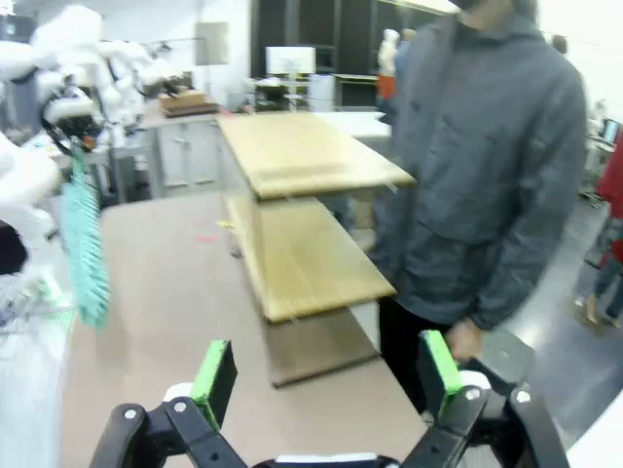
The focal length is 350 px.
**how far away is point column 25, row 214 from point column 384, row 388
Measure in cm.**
95.6 centimetres

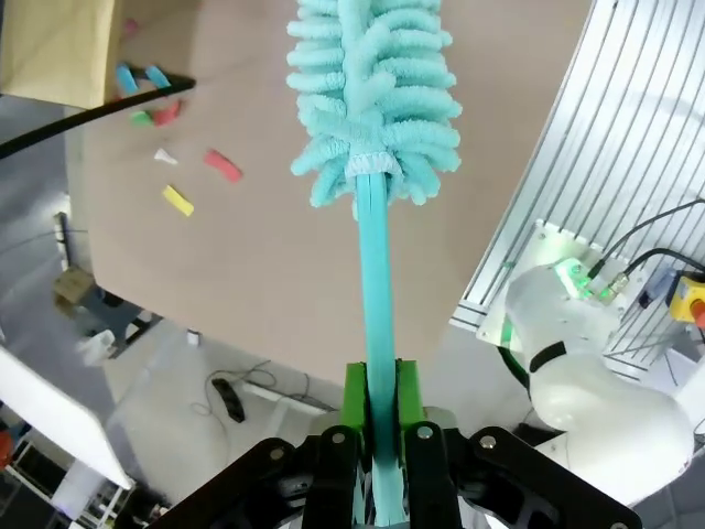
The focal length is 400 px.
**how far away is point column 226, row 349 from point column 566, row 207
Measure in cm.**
180.6 centimetres

